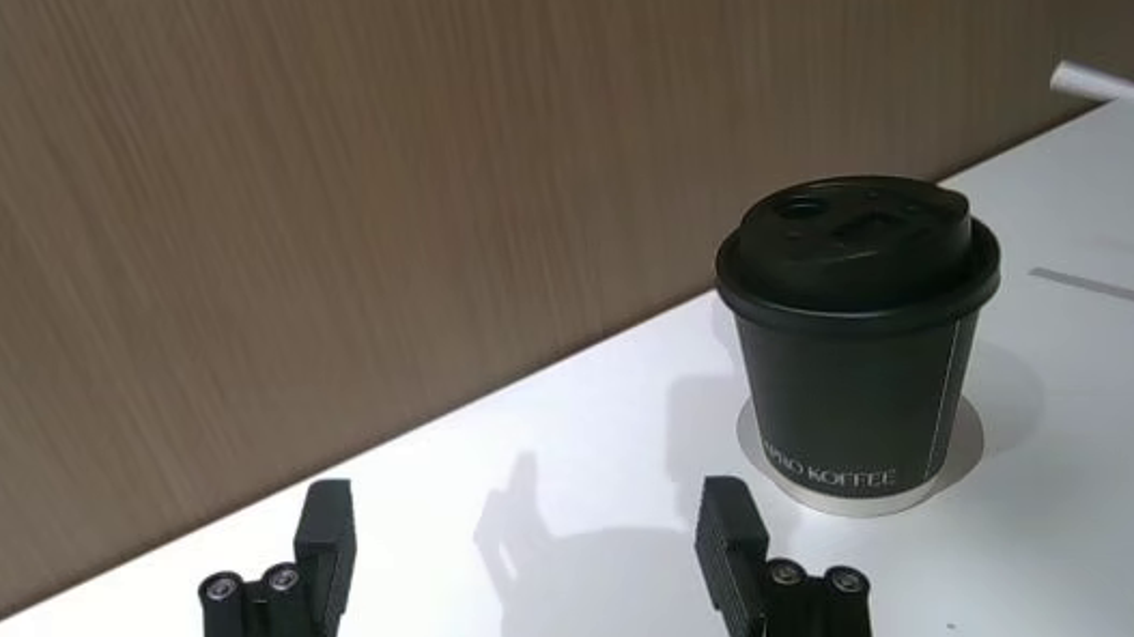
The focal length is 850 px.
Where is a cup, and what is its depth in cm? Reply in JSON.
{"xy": [855, 351], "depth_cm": 26.1}
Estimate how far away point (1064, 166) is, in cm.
50.3
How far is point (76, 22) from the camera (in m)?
0.290
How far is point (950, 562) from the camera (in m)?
0.281
